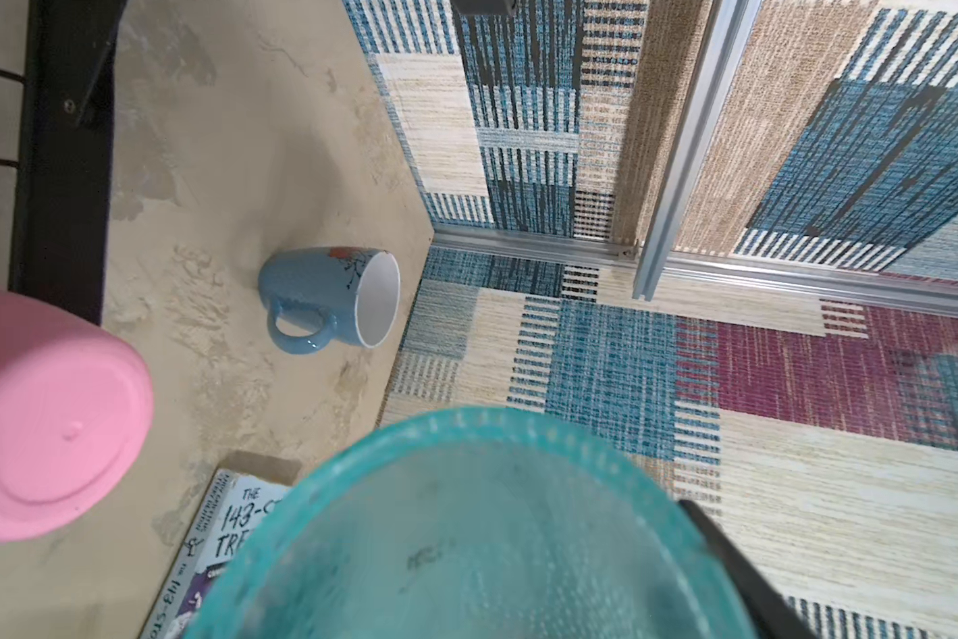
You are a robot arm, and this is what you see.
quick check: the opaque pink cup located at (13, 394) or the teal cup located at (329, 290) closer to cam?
opaque pink cup
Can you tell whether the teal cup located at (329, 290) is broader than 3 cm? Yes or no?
yes
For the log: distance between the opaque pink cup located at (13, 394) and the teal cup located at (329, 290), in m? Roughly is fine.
0.24
